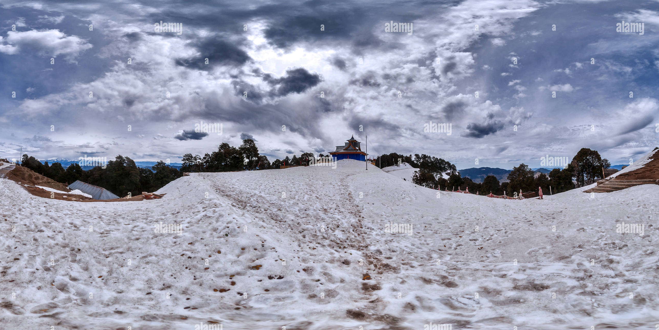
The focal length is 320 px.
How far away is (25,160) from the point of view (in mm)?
72985

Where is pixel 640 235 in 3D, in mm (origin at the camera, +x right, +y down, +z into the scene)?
(11961, 2723, 12524)

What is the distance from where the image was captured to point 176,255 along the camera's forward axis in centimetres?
966

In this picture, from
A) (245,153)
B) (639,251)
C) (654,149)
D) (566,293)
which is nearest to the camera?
(566,293)

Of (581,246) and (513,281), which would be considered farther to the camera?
(581,246)

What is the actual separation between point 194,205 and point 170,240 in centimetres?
412

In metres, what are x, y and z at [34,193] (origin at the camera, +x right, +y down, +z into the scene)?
(-17.68, 1.70, 18.64)

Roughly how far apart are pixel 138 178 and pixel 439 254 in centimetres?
6770

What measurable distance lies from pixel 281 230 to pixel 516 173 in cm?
6877

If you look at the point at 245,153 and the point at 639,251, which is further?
the point at 245,153

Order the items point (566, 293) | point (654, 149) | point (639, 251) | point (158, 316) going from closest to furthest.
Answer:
point (158, 316) → point (566, 293) → point (639, 251) → point (654, 149)

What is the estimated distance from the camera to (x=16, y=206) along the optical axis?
13.1 metres

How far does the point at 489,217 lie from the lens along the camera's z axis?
18719 millimetres

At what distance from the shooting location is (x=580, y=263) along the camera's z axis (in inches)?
397

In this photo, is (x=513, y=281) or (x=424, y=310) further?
(x=513, y=281)

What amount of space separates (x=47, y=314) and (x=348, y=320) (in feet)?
20.2

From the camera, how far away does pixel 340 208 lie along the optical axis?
19.7 m

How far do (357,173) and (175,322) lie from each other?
36152mm

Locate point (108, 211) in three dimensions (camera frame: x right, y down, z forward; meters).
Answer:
(-9.88, 2.10, 13.98)

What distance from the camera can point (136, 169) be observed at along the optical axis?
214ft

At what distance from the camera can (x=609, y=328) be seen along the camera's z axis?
6.65 meters

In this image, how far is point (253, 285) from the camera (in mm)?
8286

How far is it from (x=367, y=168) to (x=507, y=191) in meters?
31.2
